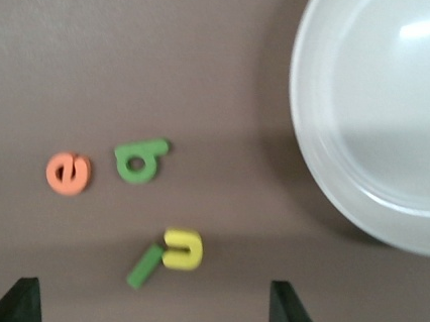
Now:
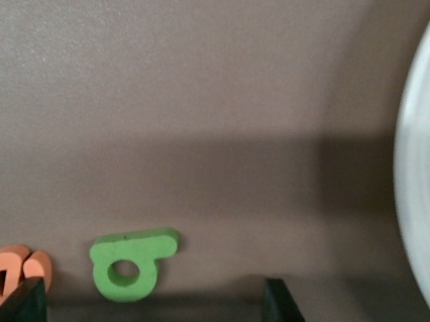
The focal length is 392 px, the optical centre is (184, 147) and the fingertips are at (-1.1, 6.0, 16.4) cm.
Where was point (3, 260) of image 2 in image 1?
[61, 159]
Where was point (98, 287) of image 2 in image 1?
[120, 173]
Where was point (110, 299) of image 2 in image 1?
[127, 182]
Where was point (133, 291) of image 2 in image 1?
[142, 176]
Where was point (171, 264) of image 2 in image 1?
[165, 161]
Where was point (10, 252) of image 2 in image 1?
[65, 155]
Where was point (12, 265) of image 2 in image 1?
[67, 164]
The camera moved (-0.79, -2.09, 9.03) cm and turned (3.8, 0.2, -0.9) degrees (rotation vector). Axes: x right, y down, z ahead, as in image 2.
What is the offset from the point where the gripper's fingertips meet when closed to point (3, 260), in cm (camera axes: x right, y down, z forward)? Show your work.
Match in image 1: (61, 159)
Lens distortion: small
Without the rotation = (61, 159) rotated by (-3.8, -0.2, 0.9) degrees = (59, 183)
Shift in y = 183 - 260 = -77 px
Pixels from centre = 183 - 147 = 36 px
Depth = (focal length * move down - pixels from centre * move ahead) / shift = (392 * (-2.09) - 36 * 9.03) / (-77) = (-819.28 - 325.08) / (-77) = -1144.36 / (-77) = 14.9 cm
Right of the camera = (x - centre x) * depth / focal length = (3 - 184) * 14.9 / 392 = -6.9 cm
Down from the camera = (y - centre y) * depth / focal length = (260 - 147) * 14.9 / 392 = 4.3 cm
From the fingertips = (right, down, depth) - fingertips = (-6.9, 4.3, 14.9) - (-1.1, 6.0, 16.4) = (-5.8, -1.7, -1.5) cm
Would the fingertips close on that exact spot? no
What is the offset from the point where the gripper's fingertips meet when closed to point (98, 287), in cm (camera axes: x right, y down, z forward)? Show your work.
Match in image 1: (120, 173)
Lens distortion: small
Without the rotation = (120, 173) rotated by (-3.8, -0.2, 0.9) degrees = (118, 198)
Shift in y = 198 - 287 = -89 px
Pixels from centre = 198 - 147 = 51 px
Depth = (focal length * move down - pixels from centre * move ahead) / shift = (392 * (-2.09) - 51 * 9.03) / (-89) = (-819.28 - 460.53) / (-89) = -1279.81 / (-89) = 14.4 cm
Right of the camera = (x - centre x) * depth / focal length = (98 - 184) * 14.4 / 392 = -3.2 cm
Down from the camera = (y - centre y) * depth / focal length = (287 - 147) * 14.4 / 392 = 5.1 cm
From the fingertips = (right, down, depth) - fingertips = (-3.2, 5.1, 14.4) - (-1.1, 6.0, 16.4) = (-2.1, -0.9, -2.0) cm
Would the fingertips close on that exact spot? maybe
